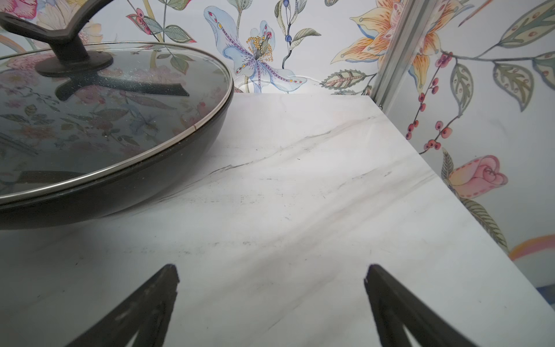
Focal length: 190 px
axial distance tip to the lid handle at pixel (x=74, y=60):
5.4 in
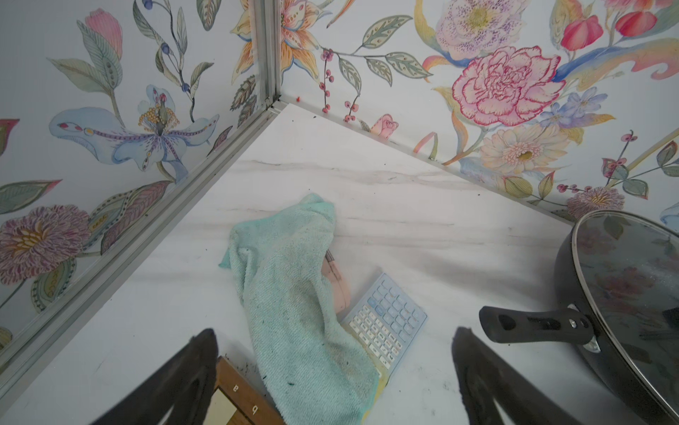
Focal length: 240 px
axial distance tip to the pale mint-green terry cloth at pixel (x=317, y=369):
3.4 in
